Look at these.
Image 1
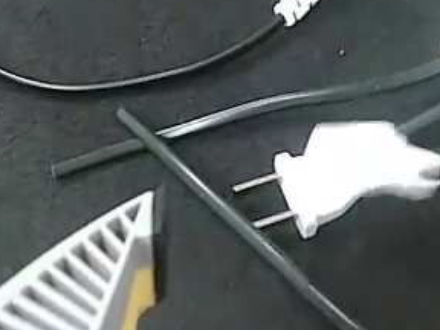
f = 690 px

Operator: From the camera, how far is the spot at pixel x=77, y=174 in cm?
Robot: 23.0 cm
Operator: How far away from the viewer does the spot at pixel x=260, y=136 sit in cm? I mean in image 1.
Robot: 22.8 cm
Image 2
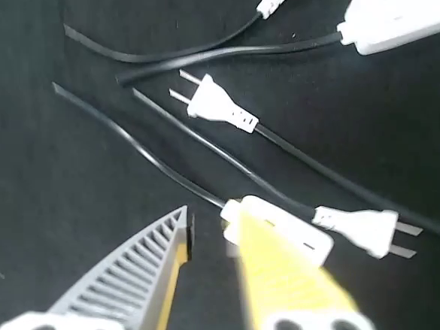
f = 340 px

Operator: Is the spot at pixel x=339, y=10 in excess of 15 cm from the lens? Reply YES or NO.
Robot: YES
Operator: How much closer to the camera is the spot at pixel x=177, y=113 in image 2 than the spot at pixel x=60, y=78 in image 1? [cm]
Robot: 3.7 cm
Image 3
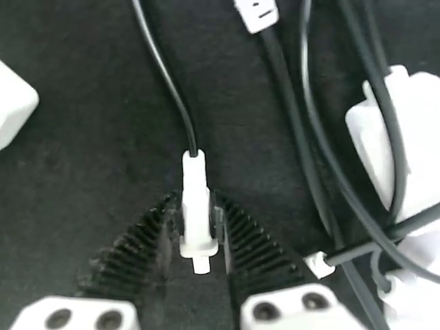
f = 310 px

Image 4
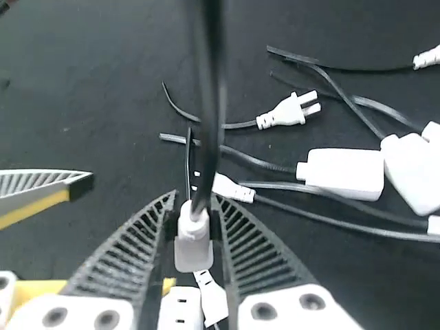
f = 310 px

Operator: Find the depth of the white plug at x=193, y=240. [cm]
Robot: 12.5 cm
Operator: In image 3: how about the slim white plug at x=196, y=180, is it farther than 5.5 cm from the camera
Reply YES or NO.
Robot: YES
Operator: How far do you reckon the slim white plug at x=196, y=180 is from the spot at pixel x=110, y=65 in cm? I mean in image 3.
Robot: 5.1 cm
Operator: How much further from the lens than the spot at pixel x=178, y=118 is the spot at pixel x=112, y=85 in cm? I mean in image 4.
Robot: 6.6 cm
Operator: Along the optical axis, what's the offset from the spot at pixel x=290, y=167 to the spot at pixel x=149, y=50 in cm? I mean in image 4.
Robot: 14.4 cm
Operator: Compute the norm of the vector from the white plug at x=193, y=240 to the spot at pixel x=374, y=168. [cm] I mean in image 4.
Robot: 14.8 cm
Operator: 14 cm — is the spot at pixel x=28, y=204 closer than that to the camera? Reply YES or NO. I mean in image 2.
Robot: NO
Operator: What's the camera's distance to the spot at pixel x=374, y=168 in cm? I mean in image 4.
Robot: 21.2 cm
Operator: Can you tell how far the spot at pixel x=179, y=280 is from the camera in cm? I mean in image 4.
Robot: 23.6 cm
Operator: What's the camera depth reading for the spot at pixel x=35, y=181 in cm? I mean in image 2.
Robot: 21.5 cm
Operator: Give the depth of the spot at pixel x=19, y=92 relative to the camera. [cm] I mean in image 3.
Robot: 10.6 cm
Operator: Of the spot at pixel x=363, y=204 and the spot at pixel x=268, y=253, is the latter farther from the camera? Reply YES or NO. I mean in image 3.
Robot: NO
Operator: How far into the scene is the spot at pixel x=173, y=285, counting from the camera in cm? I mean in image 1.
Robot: 21.0 cm
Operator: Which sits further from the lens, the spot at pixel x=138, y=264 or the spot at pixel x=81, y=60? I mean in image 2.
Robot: the spot at pixel x=81, y=60
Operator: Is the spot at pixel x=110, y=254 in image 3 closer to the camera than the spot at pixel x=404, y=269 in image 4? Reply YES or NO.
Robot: YES
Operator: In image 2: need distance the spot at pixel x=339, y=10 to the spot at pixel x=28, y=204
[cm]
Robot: 22.5 cm
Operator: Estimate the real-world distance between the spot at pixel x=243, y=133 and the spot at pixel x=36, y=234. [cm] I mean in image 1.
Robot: 7.4 cm
